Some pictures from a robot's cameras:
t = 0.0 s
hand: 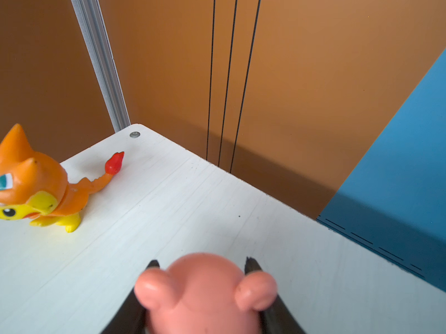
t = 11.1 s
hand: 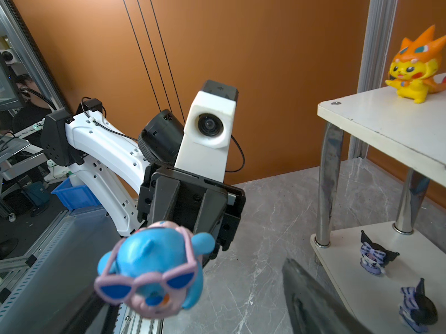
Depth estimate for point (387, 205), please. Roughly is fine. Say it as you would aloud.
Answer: fifty-seven centimetres
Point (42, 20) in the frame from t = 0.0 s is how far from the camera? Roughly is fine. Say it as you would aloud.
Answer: thirty-five centimetres
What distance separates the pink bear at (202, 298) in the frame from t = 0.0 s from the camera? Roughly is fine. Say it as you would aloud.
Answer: six centimetres
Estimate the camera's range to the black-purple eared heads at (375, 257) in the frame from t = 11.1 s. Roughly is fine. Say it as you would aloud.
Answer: thirty-four centimetres
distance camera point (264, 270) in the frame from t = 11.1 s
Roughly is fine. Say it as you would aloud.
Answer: forty-seven centimetres
